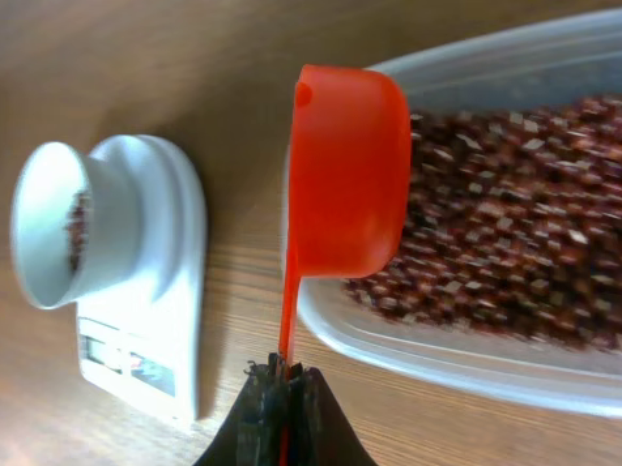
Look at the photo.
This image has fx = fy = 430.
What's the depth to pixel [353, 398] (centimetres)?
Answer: approximately 24.9 centimetres
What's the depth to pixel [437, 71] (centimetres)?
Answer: approximately 15.7 centimetres
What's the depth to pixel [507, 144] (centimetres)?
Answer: approximately 17.2 centimetres
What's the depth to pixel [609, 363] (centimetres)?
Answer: approximately 13.8 centimetres
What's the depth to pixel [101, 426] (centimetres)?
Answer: approximately 40.1 centimetres
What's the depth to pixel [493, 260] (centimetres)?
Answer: approximately 16.9 centimetres
